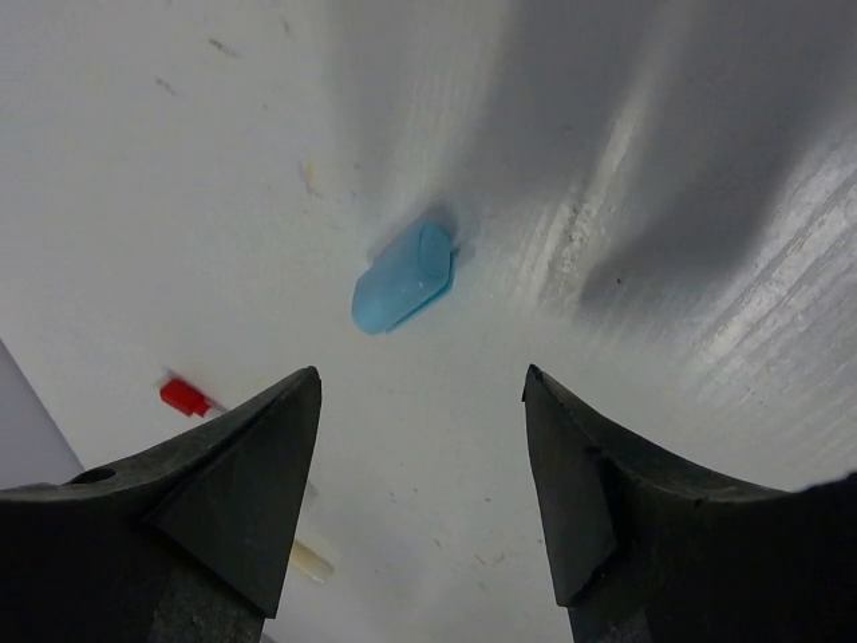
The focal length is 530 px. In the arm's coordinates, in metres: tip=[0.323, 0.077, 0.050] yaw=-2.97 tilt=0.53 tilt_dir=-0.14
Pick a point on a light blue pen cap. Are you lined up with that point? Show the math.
Light blue pen cap: at (411, 273)
Spot straight below the gripper: (482, 305)
Error right in the image ~ -0.015 m
Error up in the image ~ 0.021 m
Image right, in the arm's axes = (cos(yaw), sin(yaw)) = (cos(-2.97), sin(-2.97)) = (-0.985, -0.171)
Image up, in the arm's axes = (-sin(yaw), cos(yaw)) = (0.171, -0.985)
Move = error right * image right + error up * image up = -0.015 * (-0.985, -0.171) + 0.021 * (0.171, -0.985) = (0.018, -0.018) m
Target = tip + move = (0.323, 0.077) + (0.018, -0.018) = (0.341, 0.059) m
Distance to move = sqrt(0.018**2 + (-0.018)**2) = 0.025 m
Lined up (within 0.02 m)? 0.025 >= 0.02, so no
